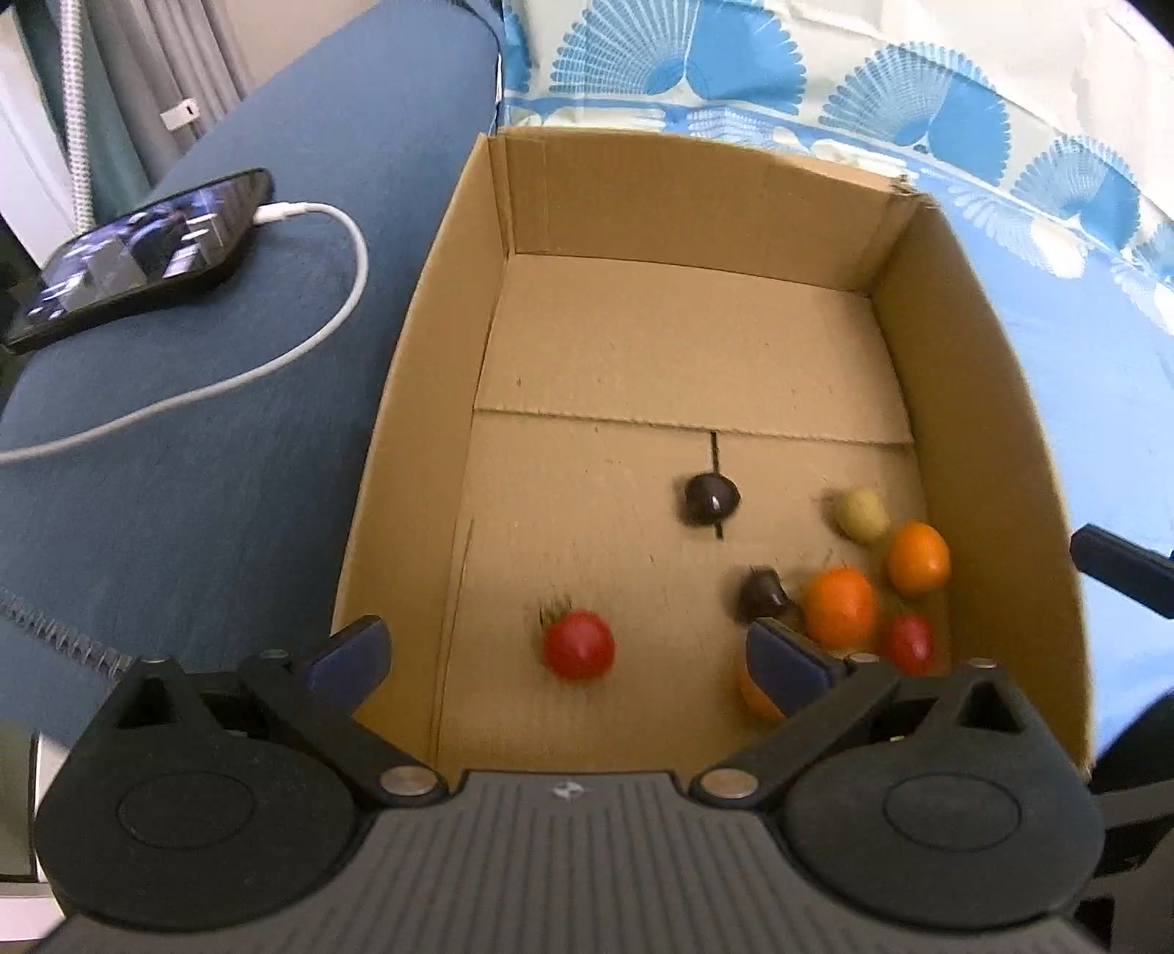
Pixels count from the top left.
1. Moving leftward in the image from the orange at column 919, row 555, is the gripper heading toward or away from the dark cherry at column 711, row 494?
toward
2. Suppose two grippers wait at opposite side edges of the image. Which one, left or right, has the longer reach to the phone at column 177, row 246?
right
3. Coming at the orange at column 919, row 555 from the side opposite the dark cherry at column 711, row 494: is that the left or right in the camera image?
right
